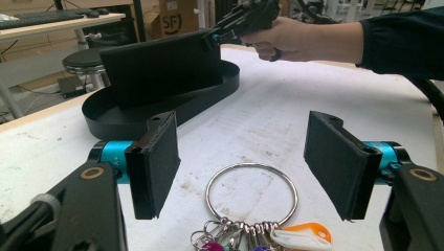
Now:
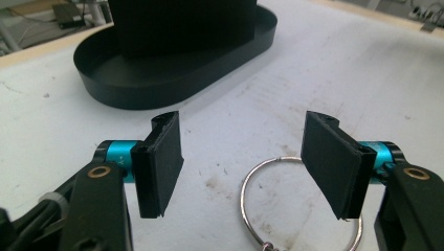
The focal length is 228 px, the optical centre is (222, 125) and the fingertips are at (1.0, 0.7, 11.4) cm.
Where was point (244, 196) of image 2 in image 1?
[209, 191]
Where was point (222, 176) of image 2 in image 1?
[194, 180]
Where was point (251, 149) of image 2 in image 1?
[217, 160]
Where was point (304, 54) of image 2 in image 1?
[263, 93]
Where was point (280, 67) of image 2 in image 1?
[243, 103]
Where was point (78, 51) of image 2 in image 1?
[85, 104]
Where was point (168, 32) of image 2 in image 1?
[153, 85]
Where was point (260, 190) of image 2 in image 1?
[222, 187]
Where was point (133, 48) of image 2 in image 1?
[127, 99]
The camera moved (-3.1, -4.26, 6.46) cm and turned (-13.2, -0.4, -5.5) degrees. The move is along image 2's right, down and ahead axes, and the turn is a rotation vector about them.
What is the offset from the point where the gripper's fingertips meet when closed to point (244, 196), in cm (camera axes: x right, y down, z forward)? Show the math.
Match in image 1: (209, 191)
Lens distortion: small
Corrected for the turn = (209, 191) rotated by (13.2, 0.4, 5.5) degrees = (207, 135)
Disparity in y = 135 - 196 = -61 px
Pixels from centre = 135 - 125 = 10 px
Depth = (focal length · move down - pixels from centre · move ahead) / disparity = (228 · (-4.26) - 10 · 6.46) / (-61) = (-971.28 - 64.6) / (-61) = -1035.88 / (-61) = 17.0 cm
Right of the camera = (x - centre x) · depth / focal length = (244 - 222) · 17.0 / 228 = 1.6 cm
Down from the camera = (y - centre y) · depth / focal length = (196 - 125) · 17.0 / 228 = 5.3 cm
From the fingertips = (right, down, depth) - fingertips = (1.6, 5.3, 17.0) - (1.0, 0.7, 11.4) = (0.6, 4.6, 5.6) cm
Would closing now pinch that exact spot? no
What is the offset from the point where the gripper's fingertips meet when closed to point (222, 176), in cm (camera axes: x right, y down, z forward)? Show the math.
Match in image 1: (194, 180)
Lens distortion: small
Corrected for the turn = (194, 180) rotated by (13.2, 0.4, 5.5) degrees = (194, 124)
Disparity in y = 124 - 176 = -52 px
Pixels from centre = 124 - 125 = -1 px
Depth = (focal length · move down - pixels from centre · move ahead) / disparity = (228 · (-4.26) - (-1) · 6.46) / (-52) = (-971.28 - (-6.46)) / (-52) = -964.82 / (-52) = 18.6 cm
Right of the camera = (x - centre x) · depth / focal length = (222 - 222) · 18.6 / 228 = 0.0 cm
Down from the camera = (y - centre y) · depth / focal length = (176 - 125) · 18.6 / 228 = 4.2 cm
From the fingertips = (right, down, depth) - fingertips = (0.0, 4.2, 18.6) - (1.0, 0.7, 11.4) = (-1.0, 3.5, 7.2) cm
Would closing now pinch that exact spot? no
